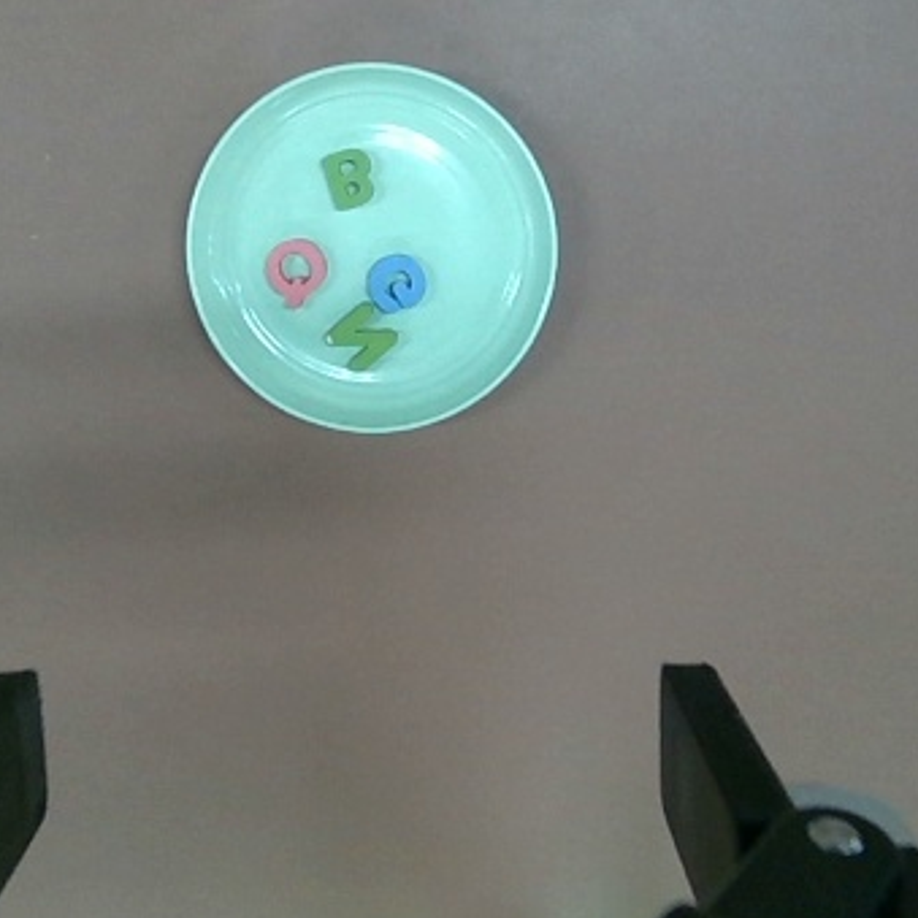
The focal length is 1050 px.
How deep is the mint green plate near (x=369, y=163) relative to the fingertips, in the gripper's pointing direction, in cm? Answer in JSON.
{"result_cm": 42.3}
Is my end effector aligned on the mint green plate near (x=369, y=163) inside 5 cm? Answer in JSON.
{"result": false}
